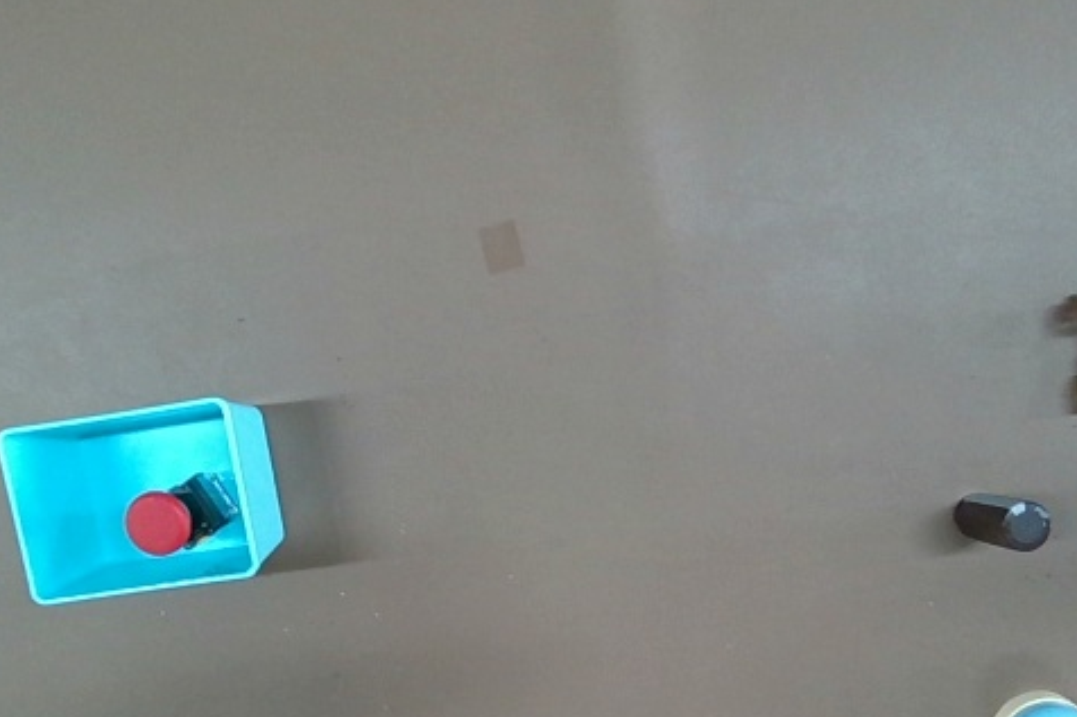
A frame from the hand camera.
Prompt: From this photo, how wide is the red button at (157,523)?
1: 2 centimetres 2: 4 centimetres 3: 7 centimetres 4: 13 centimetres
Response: 2

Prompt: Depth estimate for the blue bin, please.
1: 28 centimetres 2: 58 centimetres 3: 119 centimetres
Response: 2

